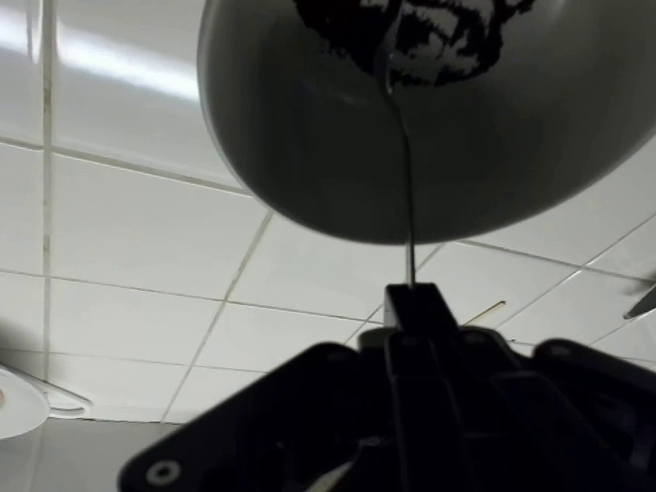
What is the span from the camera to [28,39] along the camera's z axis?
19.9 centimetres

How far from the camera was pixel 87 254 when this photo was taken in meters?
0.309

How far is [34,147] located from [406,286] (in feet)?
0.618

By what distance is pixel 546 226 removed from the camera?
1.049ft

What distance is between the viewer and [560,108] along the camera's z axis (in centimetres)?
19.7

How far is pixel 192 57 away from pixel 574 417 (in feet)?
0.611

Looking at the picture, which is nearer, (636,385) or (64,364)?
(636,385)

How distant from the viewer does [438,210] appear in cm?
21.8

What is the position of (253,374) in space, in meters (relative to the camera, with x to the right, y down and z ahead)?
(-0.068, 0.117, 0.468)

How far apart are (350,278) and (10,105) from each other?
0.216 m

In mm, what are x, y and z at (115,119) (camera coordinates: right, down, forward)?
(-95, -57, 232)

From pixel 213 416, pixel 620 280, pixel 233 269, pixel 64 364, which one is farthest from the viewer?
pixel 64 364

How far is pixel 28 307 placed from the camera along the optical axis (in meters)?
0.352

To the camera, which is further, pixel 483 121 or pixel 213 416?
pixel 483 121

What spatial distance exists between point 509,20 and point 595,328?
1.072 feet

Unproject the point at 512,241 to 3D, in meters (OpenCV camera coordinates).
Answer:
(0.116, -0.003, 0.329)

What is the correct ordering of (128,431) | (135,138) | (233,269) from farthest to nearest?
(128,431) > (233,269) > (135,138)

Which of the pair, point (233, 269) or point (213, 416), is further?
point (233, 269)

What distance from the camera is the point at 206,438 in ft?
0.304

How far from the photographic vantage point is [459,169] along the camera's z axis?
0.721 ft

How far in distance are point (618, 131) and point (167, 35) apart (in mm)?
167

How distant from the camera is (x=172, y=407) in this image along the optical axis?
0.520 metres

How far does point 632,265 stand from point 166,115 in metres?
0.319
